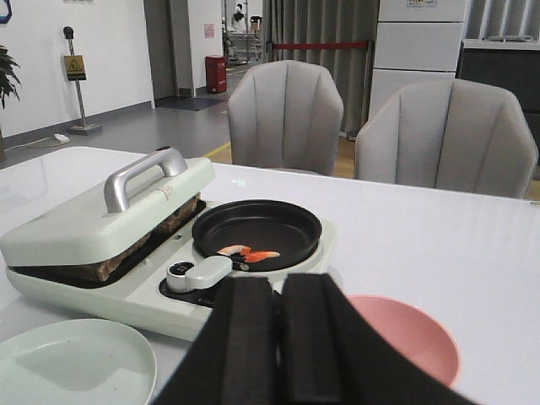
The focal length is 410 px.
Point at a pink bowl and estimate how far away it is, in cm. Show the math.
Position in the image: (409, 329)
Endpoints: (366, 295), (459, 370)
Size in the image = √((459 - 366)² + (370 - 295)²) = 119 px
Real size ≈ 10.4 cm
Depth = focal length × real size / size in the image = 410 × 10.4 / 119 = 35.8 cm
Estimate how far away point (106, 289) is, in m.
0.437
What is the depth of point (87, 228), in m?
0.424
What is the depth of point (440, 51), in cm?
287.7
